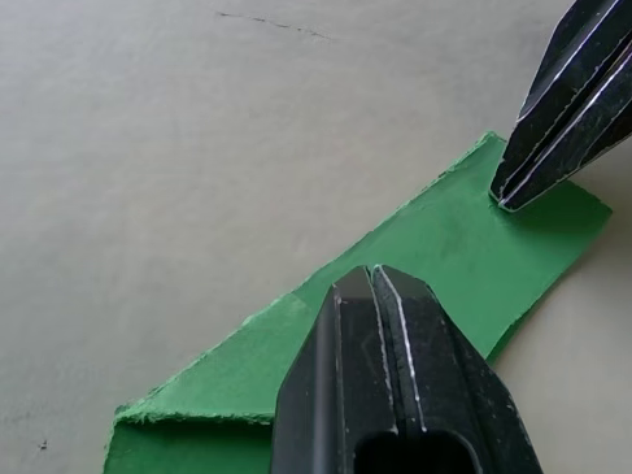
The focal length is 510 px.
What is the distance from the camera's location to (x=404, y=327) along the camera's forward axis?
0.222 ft

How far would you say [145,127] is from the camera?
0.127 metres

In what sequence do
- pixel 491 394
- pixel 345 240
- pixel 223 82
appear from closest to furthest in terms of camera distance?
pixel 491 394
pixel 345 240
pixel 223 82

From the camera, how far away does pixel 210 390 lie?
3.58 inches

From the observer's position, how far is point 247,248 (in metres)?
0.113

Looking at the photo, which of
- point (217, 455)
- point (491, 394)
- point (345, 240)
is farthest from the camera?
point (345, 240)

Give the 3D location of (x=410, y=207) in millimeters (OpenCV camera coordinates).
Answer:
(23, -7, 125)

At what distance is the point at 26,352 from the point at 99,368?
14mm

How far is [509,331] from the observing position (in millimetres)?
111

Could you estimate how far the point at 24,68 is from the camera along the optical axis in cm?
13.0

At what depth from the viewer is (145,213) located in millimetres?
114

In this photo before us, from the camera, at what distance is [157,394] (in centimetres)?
9.3

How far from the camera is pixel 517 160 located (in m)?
0.126

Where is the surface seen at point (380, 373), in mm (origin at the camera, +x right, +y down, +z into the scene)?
(8, 17, 63)

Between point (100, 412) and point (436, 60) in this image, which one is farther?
point (436, 60)

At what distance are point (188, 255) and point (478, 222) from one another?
0.228ft

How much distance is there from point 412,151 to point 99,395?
0.093 meters

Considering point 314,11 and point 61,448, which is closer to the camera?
point 61,448

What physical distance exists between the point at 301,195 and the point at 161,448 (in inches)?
2.47

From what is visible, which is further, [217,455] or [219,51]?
[219,51]

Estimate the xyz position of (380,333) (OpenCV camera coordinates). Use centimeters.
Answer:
(0.9, 1.3, 7.0)

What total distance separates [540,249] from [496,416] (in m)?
0.074
